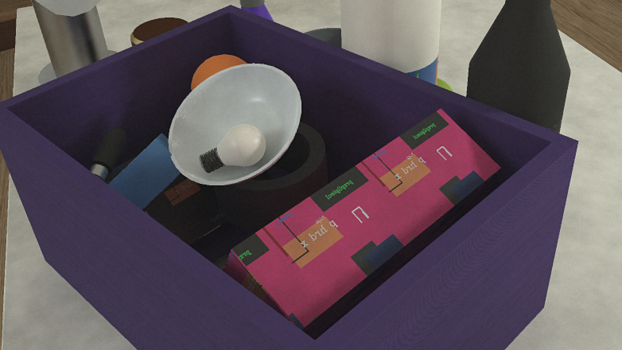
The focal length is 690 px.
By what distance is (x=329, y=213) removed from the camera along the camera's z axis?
44.2 cm

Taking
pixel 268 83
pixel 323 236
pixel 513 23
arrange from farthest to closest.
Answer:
1. pixel 268 83
2. pixel 513 23
3. pixel 323 236

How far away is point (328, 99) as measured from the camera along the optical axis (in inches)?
25.20

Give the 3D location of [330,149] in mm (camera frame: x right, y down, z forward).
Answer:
(19, -25, 675)

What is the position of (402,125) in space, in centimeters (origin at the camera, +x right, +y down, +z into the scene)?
(7.7, -4.2, 58.4)

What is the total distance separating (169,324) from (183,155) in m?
0.153

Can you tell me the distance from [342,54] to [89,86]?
0.734ft

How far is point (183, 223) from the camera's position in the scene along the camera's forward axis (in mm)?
630

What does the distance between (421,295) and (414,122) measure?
21.1 centimetres

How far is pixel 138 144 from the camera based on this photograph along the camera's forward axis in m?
0.676

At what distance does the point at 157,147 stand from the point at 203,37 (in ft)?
0.530

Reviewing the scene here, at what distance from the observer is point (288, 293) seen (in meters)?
0.404

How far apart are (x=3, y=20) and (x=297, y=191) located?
184.6cm

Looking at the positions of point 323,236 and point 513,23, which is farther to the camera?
point 513,23

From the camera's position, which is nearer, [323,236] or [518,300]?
[323,236]

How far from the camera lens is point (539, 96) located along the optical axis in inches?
19.97

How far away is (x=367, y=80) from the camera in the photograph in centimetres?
59.0

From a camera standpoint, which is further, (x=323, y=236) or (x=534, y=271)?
(x=534, y=271)

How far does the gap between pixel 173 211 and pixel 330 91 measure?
0.179 m

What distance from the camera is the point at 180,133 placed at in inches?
23.05

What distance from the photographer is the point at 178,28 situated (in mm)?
667

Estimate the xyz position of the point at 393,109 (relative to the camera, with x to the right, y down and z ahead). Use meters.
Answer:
(0.069, -0.055, 0.583)

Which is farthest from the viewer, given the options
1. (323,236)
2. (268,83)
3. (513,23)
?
(268,83)
